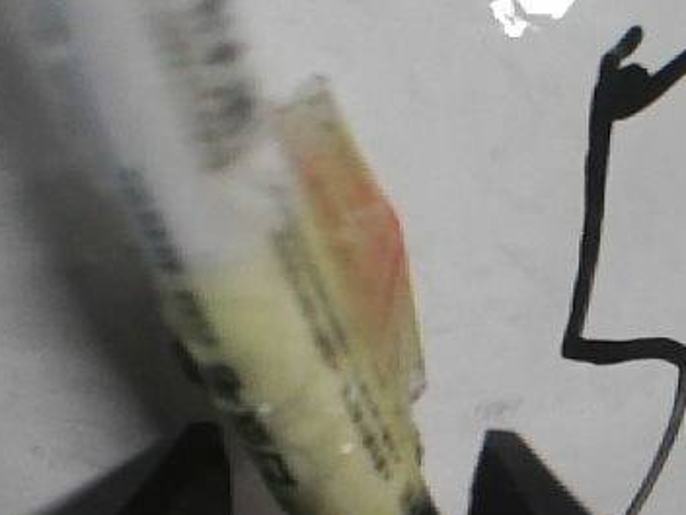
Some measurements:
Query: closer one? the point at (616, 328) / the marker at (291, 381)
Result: the marker at (291, 381)
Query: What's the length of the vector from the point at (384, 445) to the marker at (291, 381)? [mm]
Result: 15 millimeters
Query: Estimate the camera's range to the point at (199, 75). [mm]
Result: 86 millimeters
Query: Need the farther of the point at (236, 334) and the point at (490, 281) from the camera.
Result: the point at (490, 281)
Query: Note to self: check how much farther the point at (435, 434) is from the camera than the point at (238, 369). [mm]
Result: 53 millimeters
